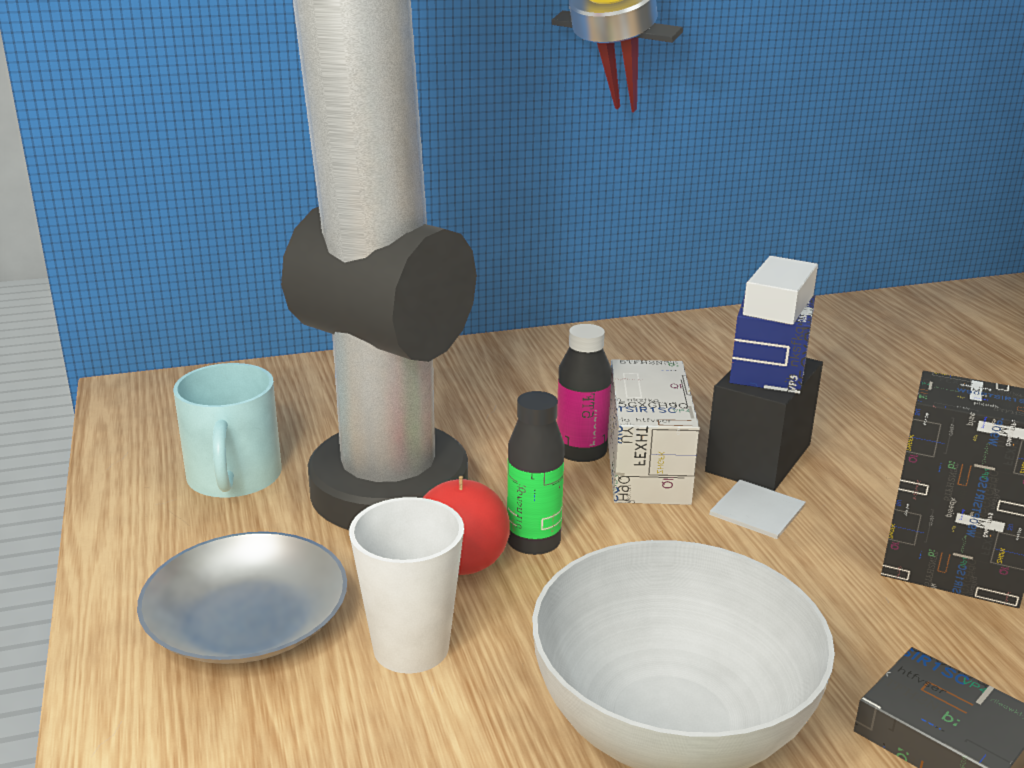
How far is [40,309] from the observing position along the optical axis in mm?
2951

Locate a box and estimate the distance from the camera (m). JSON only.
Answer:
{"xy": [962, 492], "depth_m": 0.773}

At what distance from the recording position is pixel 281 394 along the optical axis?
3.532ft

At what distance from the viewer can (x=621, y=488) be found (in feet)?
2.967

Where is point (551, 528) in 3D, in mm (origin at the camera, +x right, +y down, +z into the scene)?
(30, 111, 839)

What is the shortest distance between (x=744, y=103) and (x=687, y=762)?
793 millimetres

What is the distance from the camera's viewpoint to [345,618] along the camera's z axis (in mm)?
775

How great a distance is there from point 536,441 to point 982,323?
0.696m

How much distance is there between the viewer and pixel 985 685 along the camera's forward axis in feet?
2.241

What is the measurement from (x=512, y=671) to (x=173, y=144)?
0.604 metres

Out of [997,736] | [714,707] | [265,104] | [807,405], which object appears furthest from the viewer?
[265,104]

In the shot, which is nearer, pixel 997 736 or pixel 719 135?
pixel 997 736

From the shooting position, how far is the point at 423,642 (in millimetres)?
713

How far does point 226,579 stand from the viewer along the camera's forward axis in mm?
803

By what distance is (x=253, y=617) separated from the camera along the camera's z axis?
0.769m

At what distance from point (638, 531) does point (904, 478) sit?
0.207m

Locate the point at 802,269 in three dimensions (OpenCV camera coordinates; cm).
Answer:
(24.0, -9.5, 90.7)

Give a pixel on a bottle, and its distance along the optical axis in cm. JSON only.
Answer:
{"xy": [584, 395], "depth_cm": 93.9}

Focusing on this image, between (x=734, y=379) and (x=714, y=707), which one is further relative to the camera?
(x=734, y=379)
